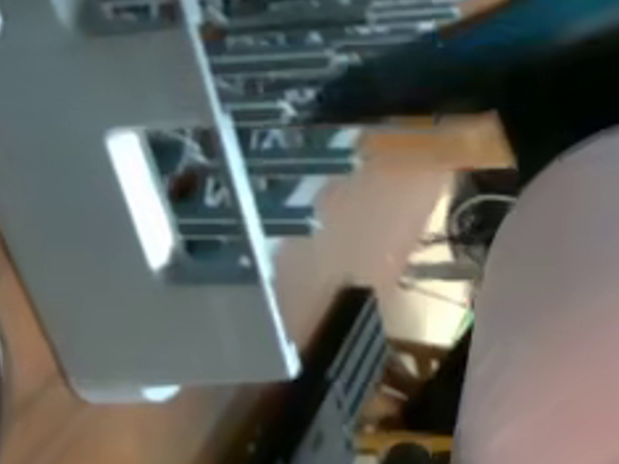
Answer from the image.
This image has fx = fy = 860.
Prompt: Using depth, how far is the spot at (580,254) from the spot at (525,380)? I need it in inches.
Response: Approximately 0.9 in.

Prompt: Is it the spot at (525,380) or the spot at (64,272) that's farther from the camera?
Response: Farther: the spot at (64,272)

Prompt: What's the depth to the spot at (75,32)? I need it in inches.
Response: The camera is 10.9 in from the spot at (75,32).

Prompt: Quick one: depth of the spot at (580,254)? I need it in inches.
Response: Around 4.0 in.

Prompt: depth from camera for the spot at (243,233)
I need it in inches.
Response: I'd say 12.2 in.

